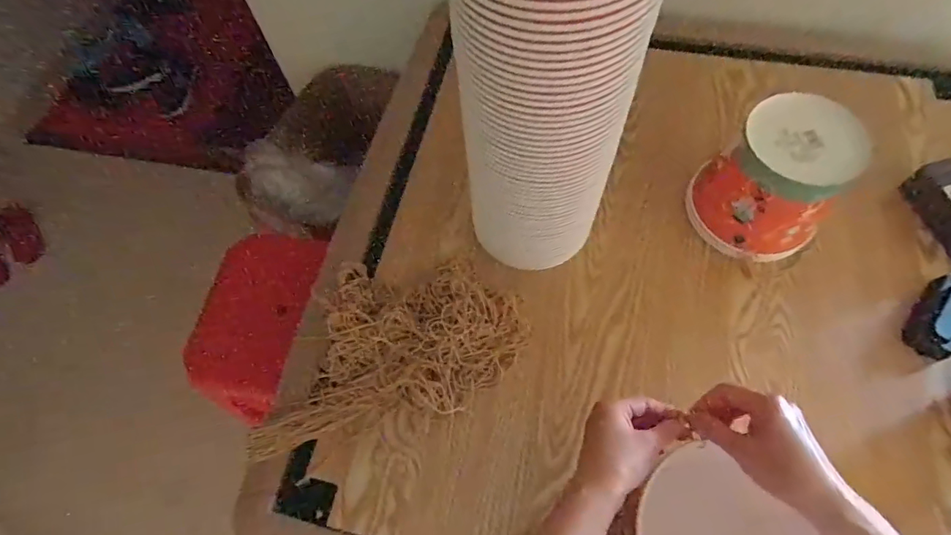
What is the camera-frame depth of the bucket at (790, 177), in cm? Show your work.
Edge pixels: (843, 105), (715, 249)
Real span across the view ≈ 23.8 cm
Apparent span = √((843 − 715)² + (249 − 105)²) = 193 px
Focal length ≈ 490 px
Depth = focal length × real span / apparent span = 490 × 23.8 / 193 = 60.4 cm
